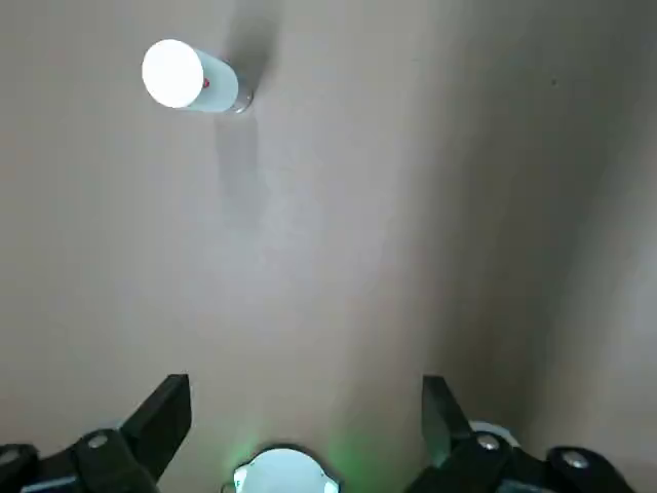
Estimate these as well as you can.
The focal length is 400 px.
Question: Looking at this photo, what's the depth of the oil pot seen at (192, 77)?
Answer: approximately 37.1 centimetres

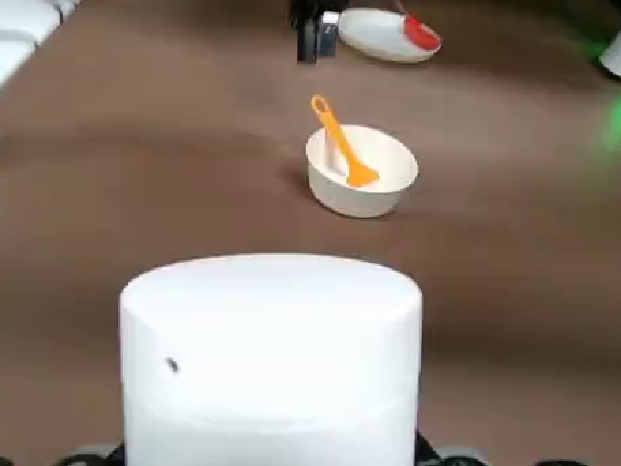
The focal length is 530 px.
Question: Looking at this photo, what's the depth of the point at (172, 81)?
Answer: approximately 69.1 centimetres

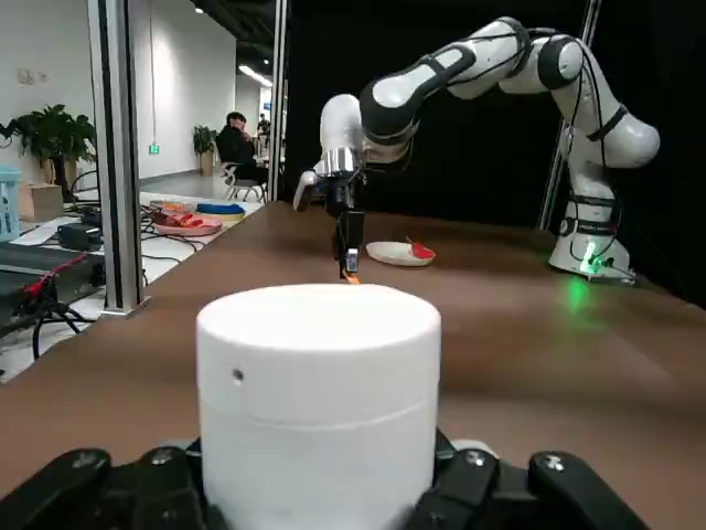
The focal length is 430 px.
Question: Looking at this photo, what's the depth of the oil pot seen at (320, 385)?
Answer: approximately 8.0 centimetres

